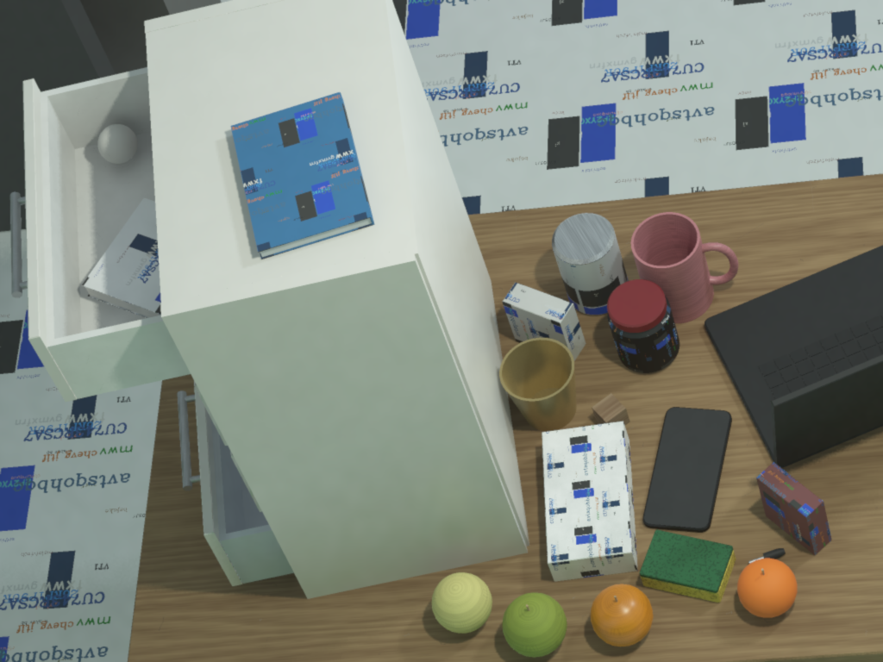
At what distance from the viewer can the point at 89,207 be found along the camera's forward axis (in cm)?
305.9

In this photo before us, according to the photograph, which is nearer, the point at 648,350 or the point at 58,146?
the point at 58,146

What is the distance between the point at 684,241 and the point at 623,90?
3.565 feet

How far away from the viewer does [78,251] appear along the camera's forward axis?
3.02m

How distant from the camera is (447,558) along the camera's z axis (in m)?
3.18

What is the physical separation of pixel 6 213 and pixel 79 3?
471mm

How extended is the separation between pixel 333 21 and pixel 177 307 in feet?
1.23

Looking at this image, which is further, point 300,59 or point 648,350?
point 648,350

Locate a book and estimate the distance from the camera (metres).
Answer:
(301, 176), 2.824 metres

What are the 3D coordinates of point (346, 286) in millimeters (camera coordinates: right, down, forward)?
(-93, -43, 2769)

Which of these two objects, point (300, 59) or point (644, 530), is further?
point (644, 530)

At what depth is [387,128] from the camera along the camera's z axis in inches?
112.33

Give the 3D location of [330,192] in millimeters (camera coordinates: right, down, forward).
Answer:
(-109, -136, 2804)

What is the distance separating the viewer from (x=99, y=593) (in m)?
4.05

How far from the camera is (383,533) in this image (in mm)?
3127

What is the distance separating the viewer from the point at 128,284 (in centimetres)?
295.8

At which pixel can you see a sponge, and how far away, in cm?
[687,565], 310.1 cm

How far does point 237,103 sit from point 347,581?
59.6 centimetres

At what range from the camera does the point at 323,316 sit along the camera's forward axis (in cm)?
280.4
